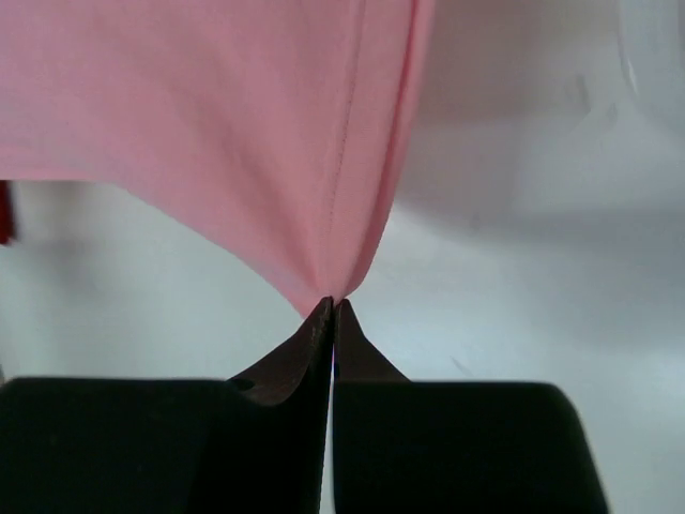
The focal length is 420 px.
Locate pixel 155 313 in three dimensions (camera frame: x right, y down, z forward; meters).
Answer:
(-0.204, 0.061, 0.433)

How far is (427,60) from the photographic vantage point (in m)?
0.248

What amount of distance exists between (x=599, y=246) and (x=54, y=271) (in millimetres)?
586

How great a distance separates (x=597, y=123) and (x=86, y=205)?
477 mm

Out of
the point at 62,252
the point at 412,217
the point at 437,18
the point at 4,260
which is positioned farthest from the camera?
the point at 4,260

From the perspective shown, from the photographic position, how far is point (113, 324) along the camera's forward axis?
0.478 m

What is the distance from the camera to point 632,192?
0.216 meters

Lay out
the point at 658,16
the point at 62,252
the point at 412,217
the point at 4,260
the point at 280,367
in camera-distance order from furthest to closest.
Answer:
1. the point at 4,260
2. the point at 62,252
3. the point at 412,217
4. the point at 658,16
5. the point at 280,367

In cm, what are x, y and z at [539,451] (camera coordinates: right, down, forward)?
(1.4, 1.5, 3.1)

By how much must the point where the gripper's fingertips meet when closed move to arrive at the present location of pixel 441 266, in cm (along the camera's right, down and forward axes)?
(6.4, -1.1, 12.6)

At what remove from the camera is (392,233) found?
0.938 feet

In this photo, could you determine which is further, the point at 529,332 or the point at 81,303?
the point at 81,303

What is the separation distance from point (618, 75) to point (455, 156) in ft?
0.295

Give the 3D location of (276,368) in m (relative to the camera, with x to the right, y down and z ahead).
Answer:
(-0.016, 0.024, 0.086)

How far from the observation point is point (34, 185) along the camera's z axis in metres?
0.494

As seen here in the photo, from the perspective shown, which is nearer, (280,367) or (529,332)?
(280,367)

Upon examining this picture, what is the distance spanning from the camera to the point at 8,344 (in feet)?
2.100

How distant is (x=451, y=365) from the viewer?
0.287 m

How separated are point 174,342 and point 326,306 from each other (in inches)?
13.74

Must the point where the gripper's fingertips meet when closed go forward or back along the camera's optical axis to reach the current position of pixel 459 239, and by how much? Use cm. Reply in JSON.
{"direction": "forward", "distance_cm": 11.6}

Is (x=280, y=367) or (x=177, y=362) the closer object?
(x=280, y=367)

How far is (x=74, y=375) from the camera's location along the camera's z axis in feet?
1.819

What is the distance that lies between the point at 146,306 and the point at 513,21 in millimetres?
413

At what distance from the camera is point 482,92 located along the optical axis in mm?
239

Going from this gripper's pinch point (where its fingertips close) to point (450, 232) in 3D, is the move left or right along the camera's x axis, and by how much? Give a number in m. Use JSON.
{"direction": "right", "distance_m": 0.068}

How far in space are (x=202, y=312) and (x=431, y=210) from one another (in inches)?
9.70

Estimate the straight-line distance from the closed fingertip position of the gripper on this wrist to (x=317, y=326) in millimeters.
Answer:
33
